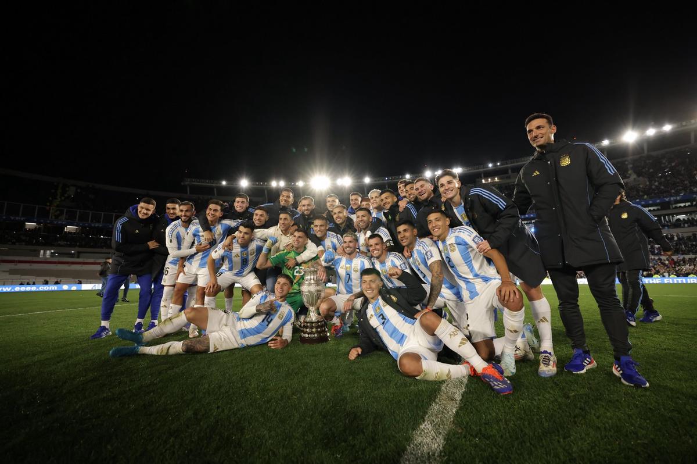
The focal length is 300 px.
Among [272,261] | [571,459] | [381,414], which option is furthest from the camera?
[272,261]

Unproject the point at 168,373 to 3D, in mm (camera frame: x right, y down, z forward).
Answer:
(-1764, 1383, 2908)

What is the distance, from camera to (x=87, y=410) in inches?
83.2

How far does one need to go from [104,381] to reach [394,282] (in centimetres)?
323

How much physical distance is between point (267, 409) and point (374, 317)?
5.01 feet

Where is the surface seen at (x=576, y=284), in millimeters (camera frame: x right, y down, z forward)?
(2288, 528, 2984)

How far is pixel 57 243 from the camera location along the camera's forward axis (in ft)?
105

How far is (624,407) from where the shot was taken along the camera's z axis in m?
1.98

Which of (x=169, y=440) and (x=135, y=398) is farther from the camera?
(x=135, y=398)

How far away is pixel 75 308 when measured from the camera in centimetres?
908

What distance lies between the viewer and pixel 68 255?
1271 inches

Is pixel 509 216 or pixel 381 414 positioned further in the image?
pixel 509 216

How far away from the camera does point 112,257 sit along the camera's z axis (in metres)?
5.59

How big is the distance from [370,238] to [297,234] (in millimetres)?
1509

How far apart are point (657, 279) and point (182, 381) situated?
2687 cm

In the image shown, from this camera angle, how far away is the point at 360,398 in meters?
2.26

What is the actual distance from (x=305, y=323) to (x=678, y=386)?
3.71 meters

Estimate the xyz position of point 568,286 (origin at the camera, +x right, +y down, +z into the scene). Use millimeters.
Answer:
(2185, 544, 2947)

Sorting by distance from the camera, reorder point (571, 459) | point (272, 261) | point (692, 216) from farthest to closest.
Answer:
point (692, 216)
point (272, 261)
point (571, 459)

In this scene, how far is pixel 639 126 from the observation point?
3481 cm

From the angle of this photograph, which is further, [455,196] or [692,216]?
[692,216]

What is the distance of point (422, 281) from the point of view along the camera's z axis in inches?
166

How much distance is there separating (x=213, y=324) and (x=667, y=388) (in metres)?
4.46
